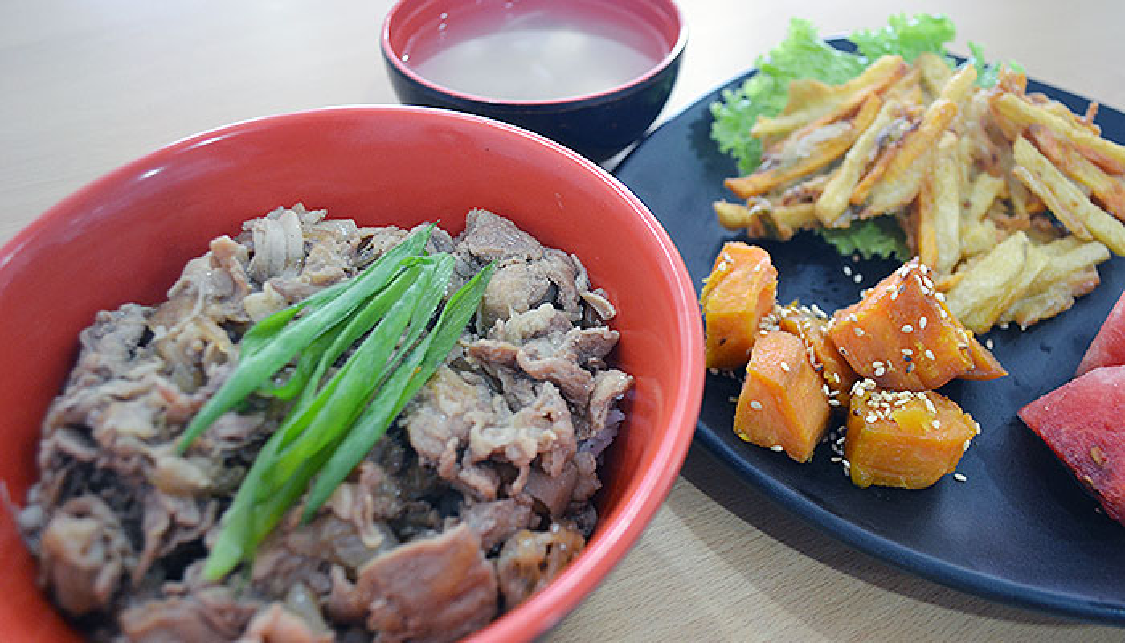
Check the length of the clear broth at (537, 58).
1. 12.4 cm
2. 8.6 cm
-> 2
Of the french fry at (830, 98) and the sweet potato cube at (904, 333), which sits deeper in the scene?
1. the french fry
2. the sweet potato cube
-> 1
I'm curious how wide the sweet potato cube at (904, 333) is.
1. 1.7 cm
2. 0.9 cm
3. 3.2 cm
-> 3
